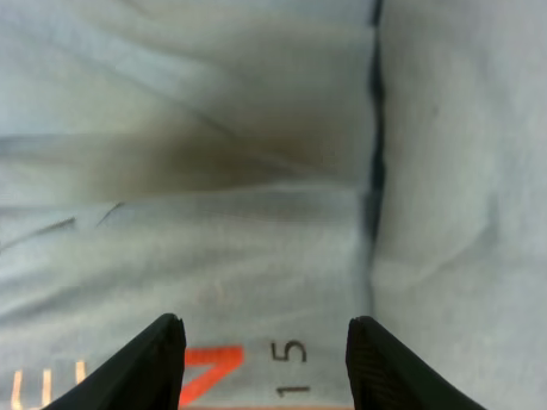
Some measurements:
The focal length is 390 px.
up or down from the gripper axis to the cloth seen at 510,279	down
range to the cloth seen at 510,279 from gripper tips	11.3 centimetres
